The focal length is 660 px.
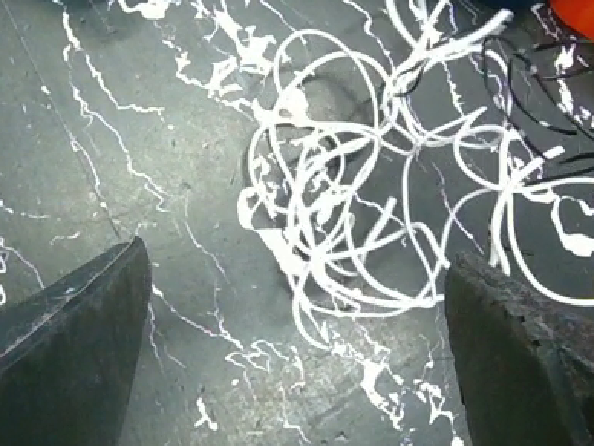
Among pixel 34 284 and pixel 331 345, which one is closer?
pixel 34 284

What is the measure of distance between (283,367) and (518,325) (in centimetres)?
22.5

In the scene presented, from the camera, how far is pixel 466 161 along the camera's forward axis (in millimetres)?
346

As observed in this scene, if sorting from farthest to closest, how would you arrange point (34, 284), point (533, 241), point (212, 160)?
point (533, 241) > point (212, 160) > point (34, 284)

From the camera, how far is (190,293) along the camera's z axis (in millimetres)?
309

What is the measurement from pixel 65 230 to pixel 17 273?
0.03 meters

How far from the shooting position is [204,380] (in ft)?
1.01

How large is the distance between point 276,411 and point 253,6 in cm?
19.6

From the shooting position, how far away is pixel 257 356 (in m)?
0.31

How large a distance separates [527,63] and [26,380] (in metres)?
0.34

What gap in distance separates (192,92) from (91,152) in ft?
0.18

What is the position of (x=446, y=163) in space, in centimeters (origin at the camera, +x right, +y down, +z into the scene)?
(7.8, -3.1, 34.4)

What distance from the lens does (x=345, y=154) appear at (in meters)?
0.33

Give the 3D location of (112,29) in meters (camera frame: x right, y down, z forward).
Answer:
(-0.088, -0.092, 0.310)

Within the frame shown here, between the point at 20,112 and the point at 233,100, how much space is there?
0.10m

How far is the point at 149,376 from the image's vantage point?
0.990ft

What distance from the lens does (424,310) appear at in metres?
0.33

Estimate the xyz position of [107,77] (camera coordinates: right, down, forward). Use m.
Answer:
(-0.089, -0.068, 0.308)

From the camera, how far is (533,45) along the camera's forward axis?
0.36 metres

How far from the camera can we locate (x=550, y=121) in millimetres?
360

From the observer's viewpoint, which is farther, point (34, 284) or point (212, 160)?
point (212, 160)

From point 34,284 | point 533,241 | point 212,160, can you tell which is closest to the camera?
point 34,284

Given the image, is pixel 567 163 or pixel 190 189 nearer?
pixel 190 189
